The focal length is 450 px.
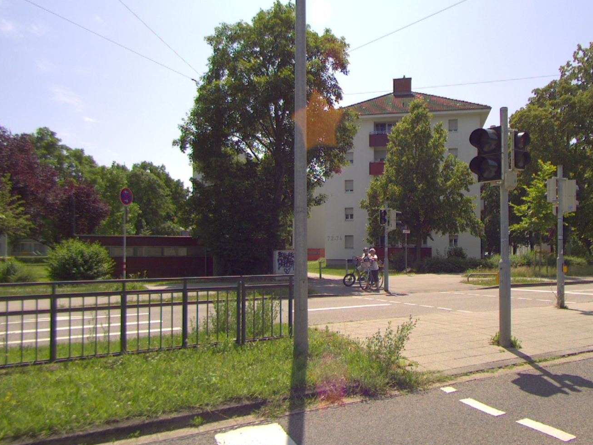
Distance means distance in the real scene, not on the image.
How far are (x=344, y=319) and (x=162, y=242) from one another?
18.4 metres

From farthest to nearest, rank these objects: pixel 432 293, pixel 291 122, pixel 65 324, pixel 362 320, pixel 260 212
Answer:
pixel 260 212 > pixel 432 293 > pixel 65 324 > pixel 362 320 > pixel 291 122

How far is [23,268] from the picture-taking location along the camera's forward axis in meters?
18.4

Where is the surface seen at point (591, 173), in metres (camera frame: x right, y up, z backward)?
(23.81, 3.86, -34.12)

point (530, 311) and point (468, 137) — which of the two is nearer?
point (468, 137)

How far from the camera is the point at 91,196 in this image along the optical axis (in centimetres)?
3140

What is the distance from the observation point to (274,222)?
2288cm

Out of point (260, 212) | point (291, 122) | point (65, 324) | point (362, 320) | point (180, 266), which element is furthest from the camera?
point (180, 266)

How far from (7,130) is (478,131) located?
3500 cm

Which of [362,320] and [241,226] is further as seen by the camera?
[241,226]

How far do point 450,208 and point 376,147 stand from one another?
54.4 feet

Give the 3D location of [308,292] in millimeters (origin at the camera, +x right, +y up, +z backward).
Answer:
(412, -2258, -14981)

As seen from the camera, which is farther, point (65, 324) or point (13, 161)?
point (13, 161)

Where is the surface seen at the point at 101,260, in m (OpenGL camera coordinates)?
(-8.18, -1.55, -19.86)

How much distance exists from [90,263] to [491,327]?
16662 mm

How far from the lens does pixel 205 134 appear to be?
77.9 ft

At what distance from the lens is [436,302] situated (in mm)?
11232

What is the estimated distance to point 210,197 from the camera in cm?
2313

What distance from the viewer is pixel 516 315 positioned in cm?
815

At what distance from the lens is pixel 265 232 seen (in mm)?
22501

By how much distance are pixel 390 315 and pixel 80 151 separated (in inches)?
2679

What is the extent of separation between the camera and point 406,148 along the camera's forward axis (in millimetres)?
31615

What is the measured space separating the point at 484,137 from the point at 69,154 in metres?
74.2
